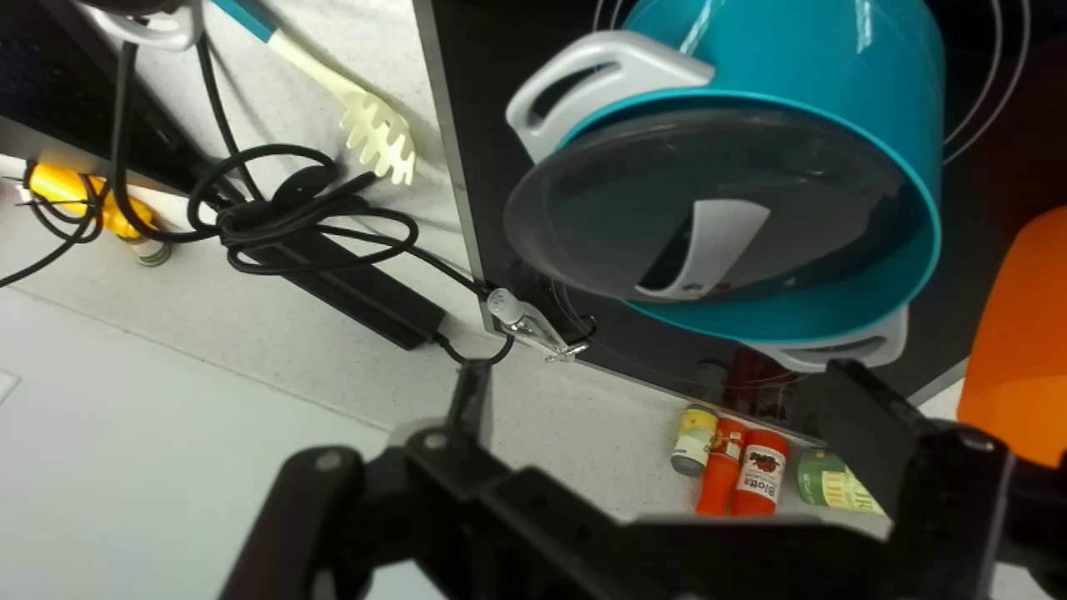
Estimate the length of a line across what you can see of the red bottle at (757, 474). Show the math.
Physical size: about 3.1 cm
Edges: (740, 470), (782, 480)
Apparent size = sqrt((782 - 740)^2 + (480 - 470)^2) = 43 px
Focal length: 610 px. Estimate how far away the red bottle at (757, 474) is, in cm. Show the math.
Depth = focal length * physical size / apparent size = 610 * 3.1 / 43 = 44.0 cm
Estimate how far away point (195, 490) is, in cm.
53.8
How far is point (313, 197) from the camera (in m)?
0.409
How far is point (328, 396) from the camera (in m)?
0.563
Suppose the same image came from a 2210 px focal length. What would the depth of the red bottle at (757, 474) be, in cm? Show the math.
Depth = focal length * physical size / apparent size = 2210 * 3.1 / 43 = 159.3 cm
